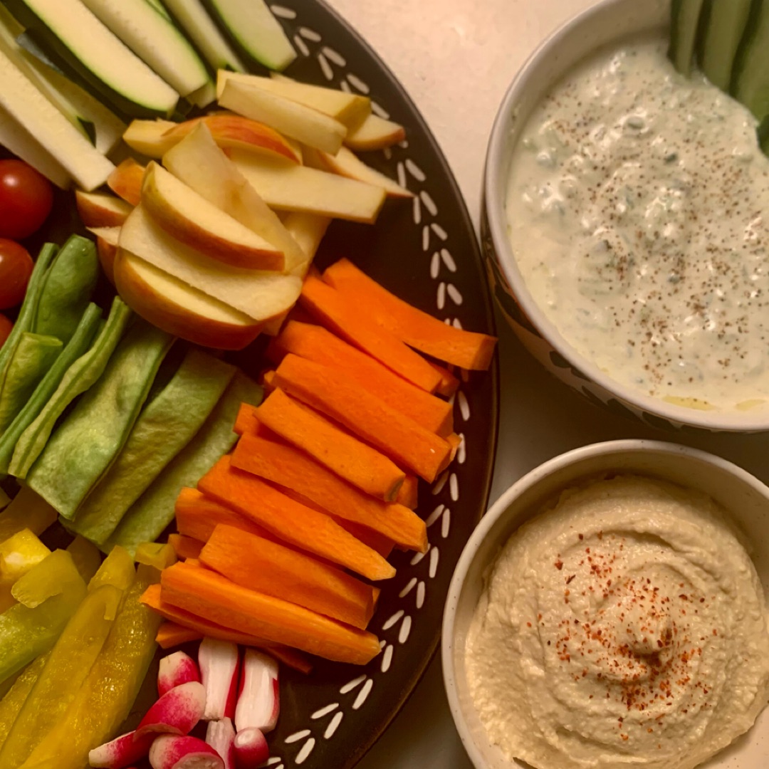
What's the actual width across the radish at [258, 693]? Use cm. roughly 1.5 cm
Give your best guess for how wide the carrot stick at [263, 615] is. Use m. roughly 0.015 m
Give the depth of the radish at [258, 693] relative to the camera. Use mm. roughly 461 mm
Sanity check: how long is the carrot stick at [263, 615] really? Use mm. roughly 85 mm
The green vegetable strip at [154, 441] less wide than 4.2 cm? yes
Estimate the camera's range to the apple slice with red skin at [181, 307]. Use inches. roughly 17.2 in
